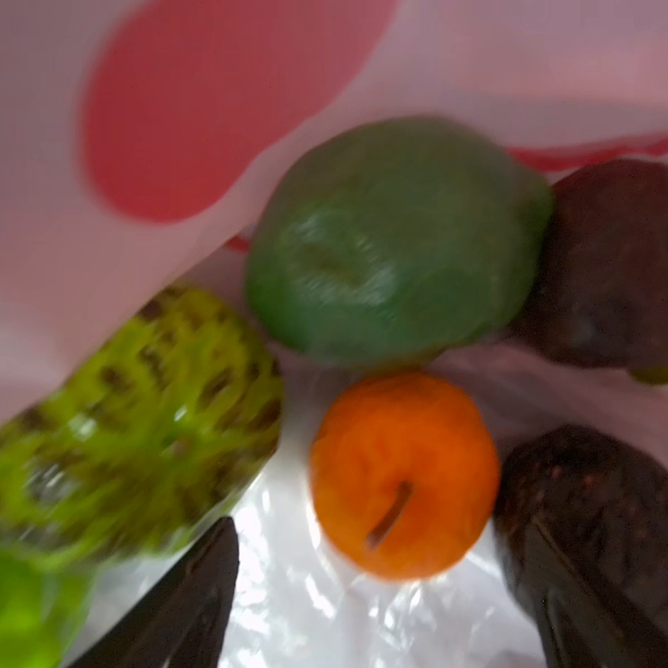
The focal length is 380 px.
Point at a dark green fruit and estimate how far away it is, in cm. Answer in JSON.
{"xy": [397, 244], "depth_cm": 8.8}
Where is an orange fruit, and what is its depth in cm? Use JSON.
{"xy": [404, 460], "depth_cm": 10.6}
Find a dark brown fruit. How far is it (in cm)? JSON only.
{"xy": [630, 300], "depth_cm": 9.6}
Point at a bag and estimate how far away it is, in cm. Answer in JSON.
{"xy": [74, 142], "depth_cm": 14.6}
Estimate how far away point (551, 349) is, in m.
0.113
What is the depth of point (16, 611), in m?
0.096
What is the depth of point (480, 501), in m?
0.111
